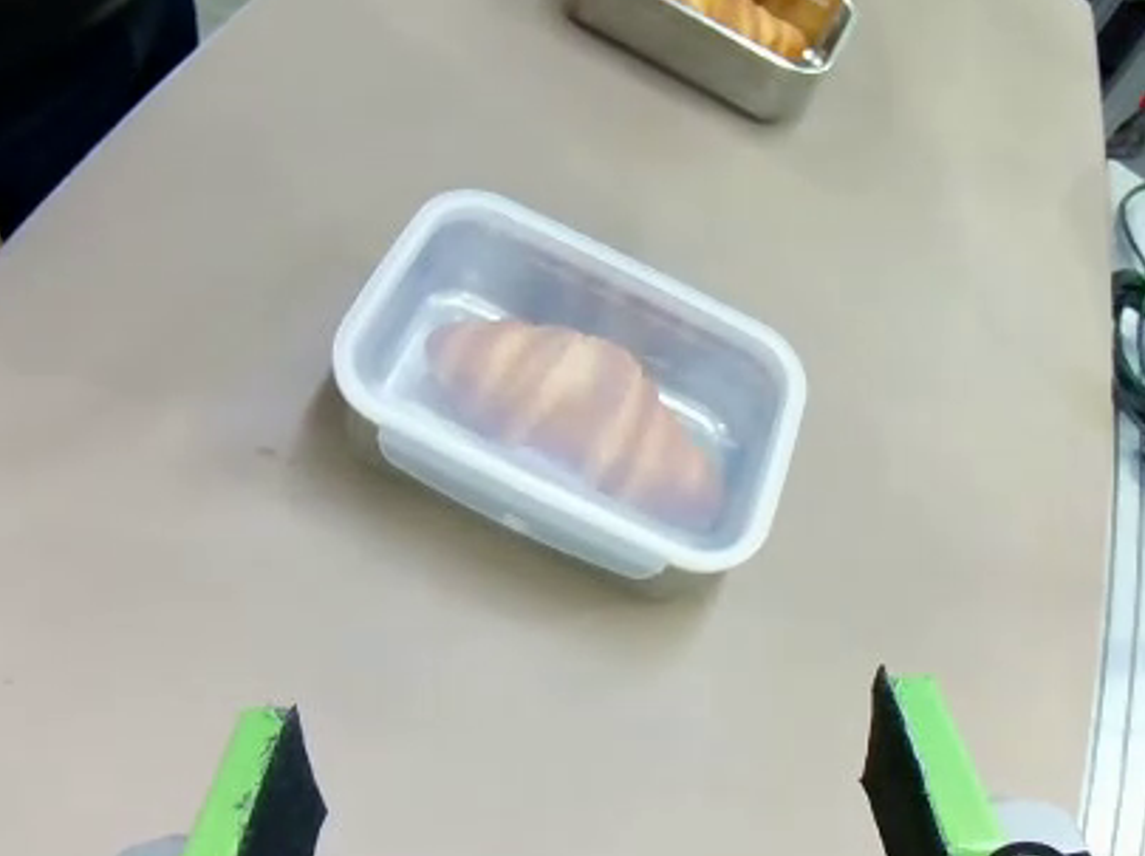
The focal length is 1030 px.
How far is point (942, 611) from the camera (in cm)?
49.1
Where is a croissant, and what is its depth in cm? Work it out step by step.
Location: (564, 405)
Opposite edges: (438, 330), (723, 481)
Apparent span = sqrt((723 - 438)**2 + (481 - 330)**2) = 323 px
True span ~ 14.9 cm
Distance from the camera = focal length * true span / apparent span = 1030 * 14.9 / 323 = 47.5 cm
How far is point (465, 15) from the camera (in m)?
0.625
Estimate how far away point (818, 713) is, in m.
0.443
